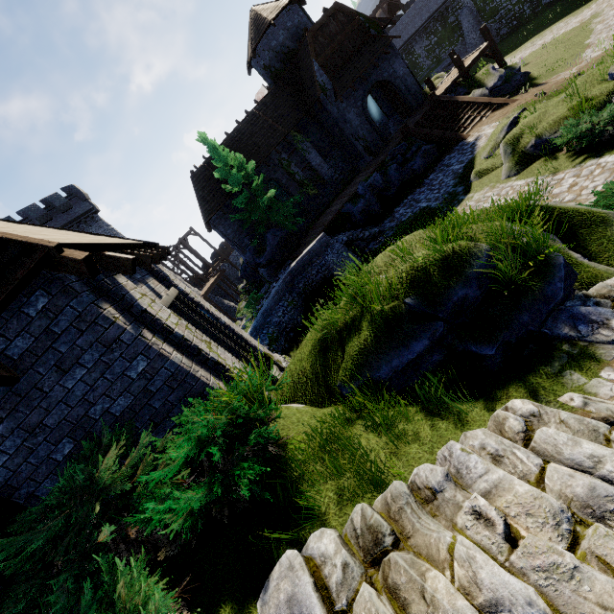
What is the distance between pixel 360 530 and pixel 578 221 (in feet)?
23.7

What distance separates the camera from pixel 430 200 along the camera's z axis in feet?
53.6

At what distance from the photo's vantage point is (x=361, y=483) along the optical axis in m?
3.24

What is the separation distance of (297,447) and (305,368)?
2.45 m

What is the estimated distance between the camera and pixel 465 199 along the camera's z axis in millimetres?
13594

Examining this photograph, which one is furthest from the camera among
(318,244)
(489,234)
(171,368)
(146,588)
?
(318,244)

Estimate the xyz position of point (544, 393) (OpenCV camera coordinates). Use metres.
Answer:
(2.79, 1.02, 3.61)

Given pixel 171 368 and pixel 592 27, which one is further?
pixel 592 27

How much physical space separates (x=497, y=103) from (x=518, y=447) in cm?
2267

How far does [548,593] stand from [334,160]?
27.5m

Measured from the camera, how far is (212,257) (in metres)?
51.9

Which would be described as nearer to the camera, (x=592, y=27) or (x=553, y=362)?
(x=553, y=362)

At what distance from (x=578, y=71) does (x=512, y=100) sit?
3.90m

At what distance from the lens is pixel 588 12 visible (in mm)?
22766

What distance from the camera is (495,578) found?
1.99m

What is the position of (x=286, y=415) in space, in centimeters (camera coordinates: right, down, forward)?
(-33, 174, 491)

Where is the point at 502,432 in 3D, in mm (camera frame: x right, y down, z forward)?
(2094, 1343, 3293)

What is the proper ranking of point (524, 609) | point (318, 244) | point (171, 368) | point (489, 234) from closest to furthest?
1. point (524, 609)
2. point (171, 368)
3. point (489, 234)
4. point (318, 244)

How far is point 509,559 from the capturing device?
2.15 m

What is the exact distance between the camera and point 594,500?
2295 millimetres

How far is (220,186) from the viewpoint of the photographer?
2372cm

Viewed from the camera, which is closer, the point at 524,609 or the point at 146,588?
the point at 524,609

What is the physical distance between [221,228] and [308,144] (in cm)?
977
